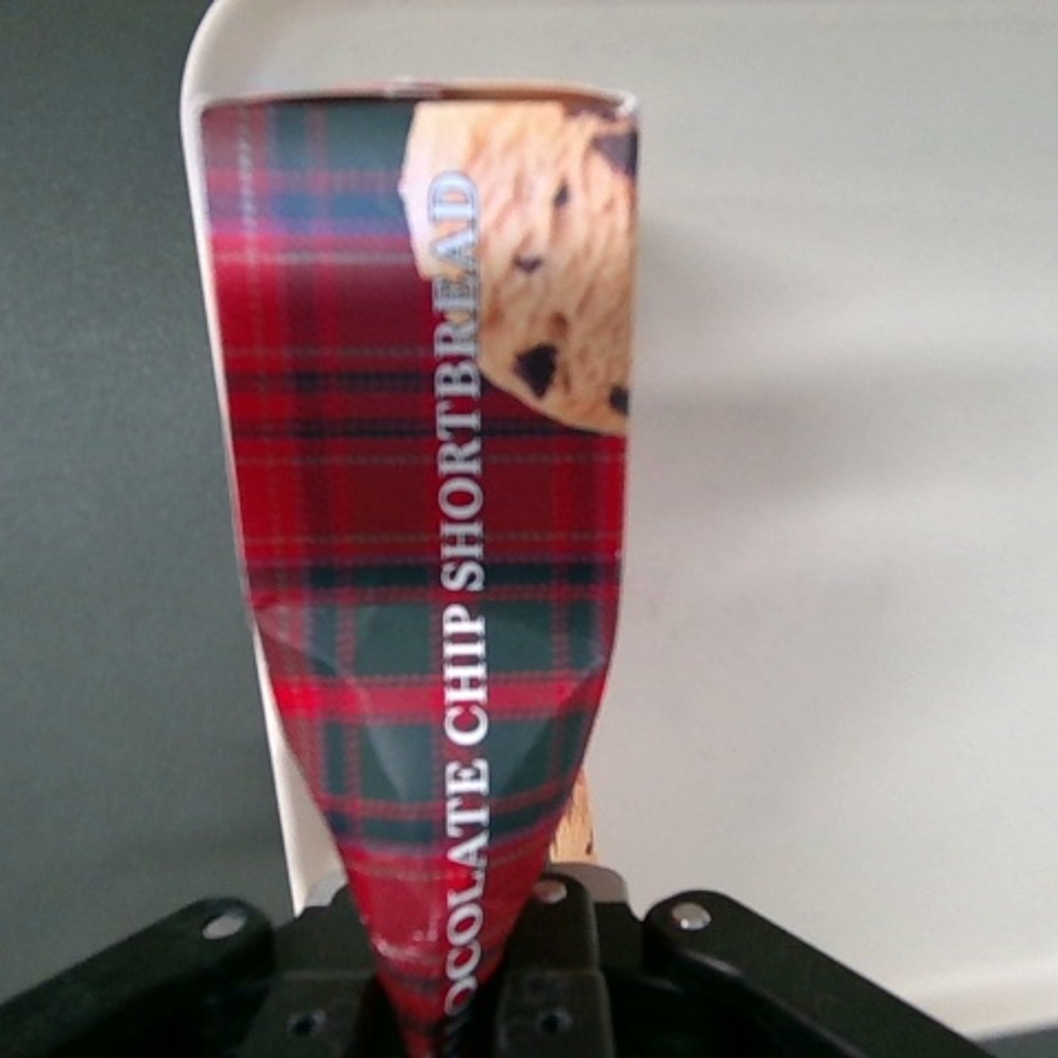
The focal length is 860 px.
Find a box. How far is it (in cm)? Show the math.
Position in the image: (433, 508)
Opposite edges: (245, 573), (620, 573)
Size in the image = 620 − 245 = 375 px
True size ≈ 3.4 cm
Depth = focal length × true size ÷ size in the image = 860 × 3.4 ÷ 375 = 7.8 cm
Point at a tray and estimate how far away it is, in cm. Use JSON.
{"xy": [929, 554], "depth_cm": 22.6}
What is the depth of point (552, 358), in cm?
7.4
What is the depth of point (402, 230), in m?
0.070
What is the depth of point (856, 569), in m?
0.223
